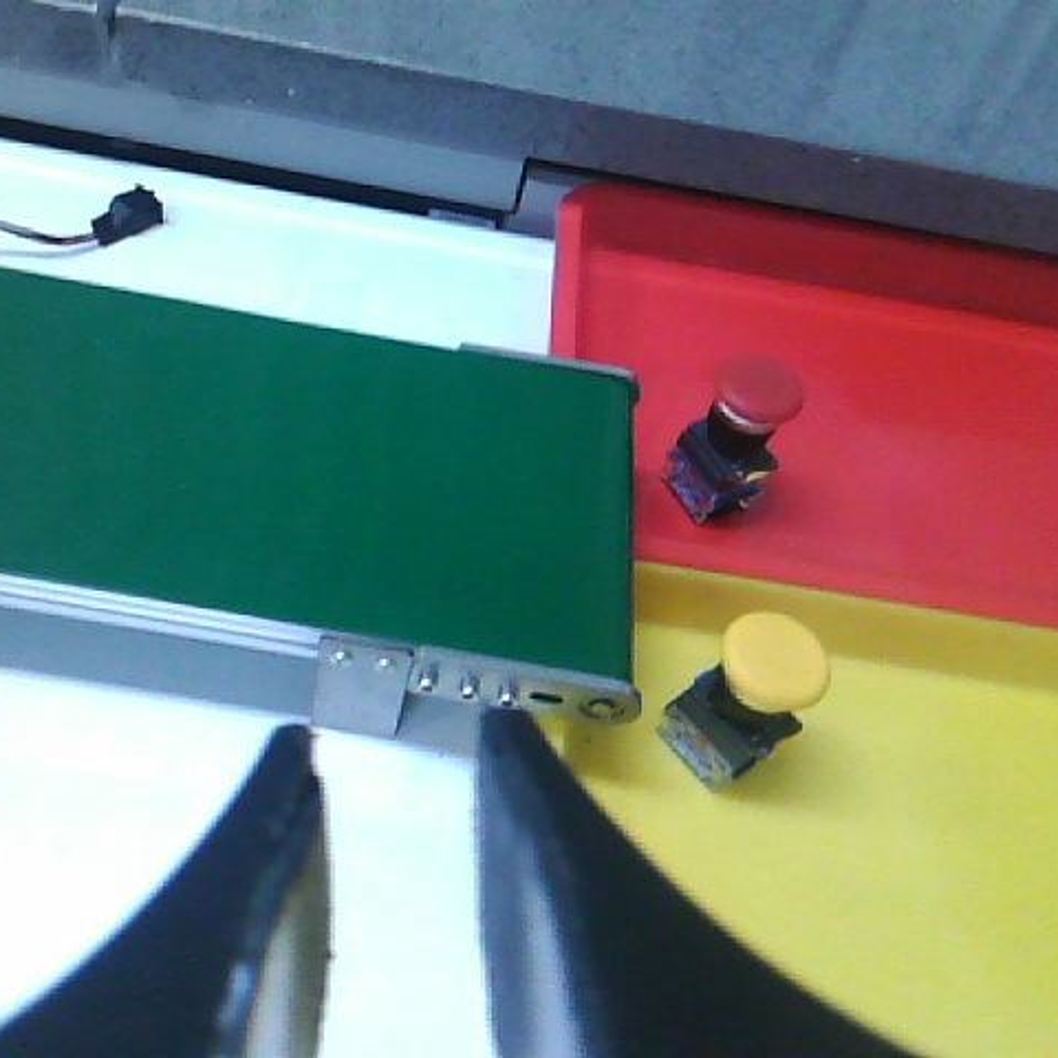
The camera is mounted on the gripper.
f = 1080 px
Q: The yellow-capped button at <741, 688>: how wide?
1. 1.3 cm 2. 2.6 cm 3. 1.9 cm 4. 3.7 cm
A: 4.
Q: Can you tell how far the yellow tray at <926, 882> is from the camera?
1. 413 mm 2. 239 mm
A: 1.
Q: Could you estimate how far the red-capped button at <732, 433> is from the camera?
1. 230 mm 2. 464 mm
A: 2.
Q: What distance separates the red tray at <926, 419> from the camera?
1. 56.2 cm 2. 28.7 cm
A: 1.
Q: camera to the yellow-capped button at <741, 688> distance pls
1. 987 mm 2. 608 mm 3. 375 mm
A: 3.
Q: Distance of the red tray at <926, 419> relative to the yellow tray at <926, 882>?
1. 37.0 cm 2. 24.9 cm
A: 2.
